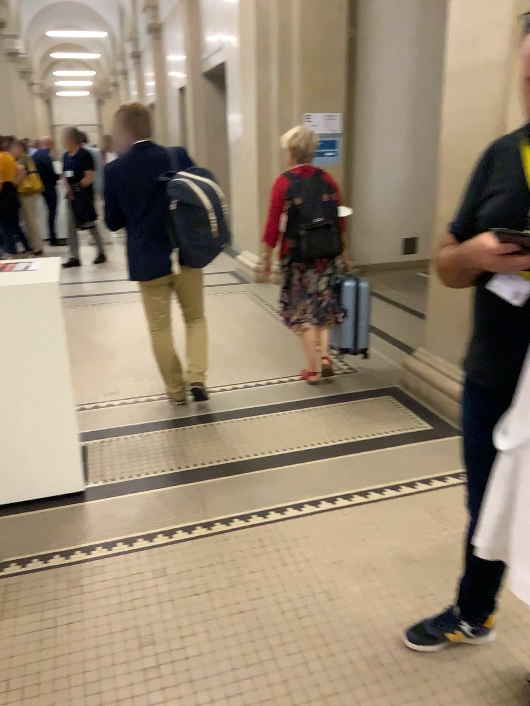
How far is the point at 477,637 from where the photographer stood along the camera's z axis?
6.06 ft

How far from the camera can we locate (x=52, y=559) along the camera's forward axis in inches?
90.5

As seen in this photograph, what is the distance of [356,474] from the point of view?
2826 millimetres

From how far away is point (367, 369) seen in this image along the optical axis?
4105mm

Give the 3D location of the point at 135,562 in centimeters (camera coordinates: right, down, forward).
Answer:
(-50, 81, 226)

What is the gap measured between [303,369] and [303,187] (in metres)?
1.22

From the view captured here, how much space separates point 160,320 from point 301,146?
4.36ft

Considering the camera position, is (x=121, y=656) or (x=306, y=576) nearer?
(x=121, y=656)

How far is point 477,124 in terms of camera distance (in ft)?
9.71

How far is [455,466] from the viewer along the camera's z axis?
2861 millimetres

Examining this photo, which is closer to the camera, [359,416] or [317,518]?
[317,518]

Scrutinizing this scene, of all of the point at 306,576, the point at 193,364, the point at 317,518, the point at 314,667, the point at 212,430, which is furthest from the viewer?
the point at 193,364

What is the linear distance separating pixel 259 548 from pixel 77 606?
0.69m

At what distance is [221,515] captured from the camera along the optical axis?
2533mm

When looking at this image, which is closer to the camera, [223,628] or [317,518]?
[223,628]

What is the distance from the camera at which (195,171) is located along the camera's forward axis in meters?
3.09

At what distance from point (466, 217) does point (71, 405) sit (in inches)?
71.7

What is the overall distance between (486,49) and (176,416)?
251 centimetres

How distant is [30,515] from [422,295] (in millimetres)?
3150

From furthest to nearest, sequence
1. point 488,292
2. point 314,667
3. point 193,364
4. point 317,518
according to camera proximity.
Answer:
1. point 193,364
2. point 317,518
3. point 314,667
4. point 488,292

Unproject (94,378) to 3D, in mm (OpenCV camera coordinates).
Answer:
(-1174, 184, 4016)

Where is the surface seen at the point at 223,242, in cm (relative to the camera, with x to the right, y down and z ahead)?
(-23, -59, 320)

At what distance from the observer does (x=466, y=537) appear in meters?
1.75
